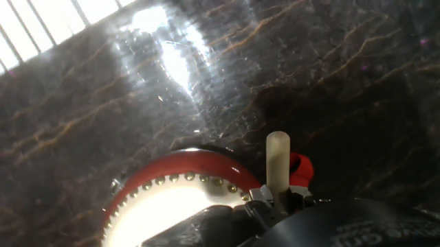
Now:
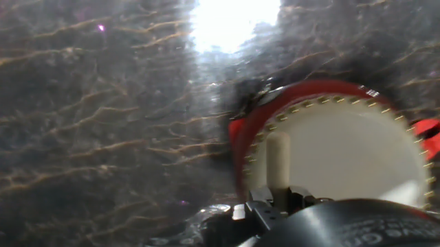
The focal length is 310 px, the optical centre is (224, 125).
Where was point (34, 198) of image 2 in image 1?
out of view
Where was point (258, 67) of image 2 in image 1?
[124, 152]
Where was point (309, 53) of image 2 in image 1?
[164, 127]
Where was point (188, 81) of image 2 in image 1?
[64, 183]
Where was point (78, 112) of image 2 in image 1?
out of view
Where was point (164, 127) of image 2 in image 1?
[57, 232]
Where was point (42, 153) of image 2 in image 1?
out of view
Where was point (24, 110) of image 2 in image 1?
out of view
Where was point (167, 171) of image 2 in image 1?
out of view
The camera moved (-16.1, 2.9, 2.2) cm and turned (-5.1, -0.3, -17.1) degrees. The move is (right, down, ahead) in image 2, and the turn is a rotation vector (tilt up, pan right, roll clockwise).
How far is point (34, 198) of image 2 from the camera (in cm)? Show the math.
Match in image 1: out of view, so can't triangulate
Depth ≈ 41.1 cm
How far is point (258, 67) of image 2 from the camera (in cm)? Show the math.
Match in image 1: (124, 152)
Lens distortion: small
With the camera's turn undone = (124, 152) rotated by (5.1, 0.3, 17.1) degrees = (126, 94)
Disparity in x = 126 - 258 = -132 px
Pixels from centre = 126 - 224 = -98 px
Depth = (focal length × move right - pixels from centre × move ahead) / disparity = (310 × (-16.1) - (-98) × 2.2) / (-132) = (-4991 - (-215.6)) / (-132) = -4775.4 / (-132) = 36.2 cm
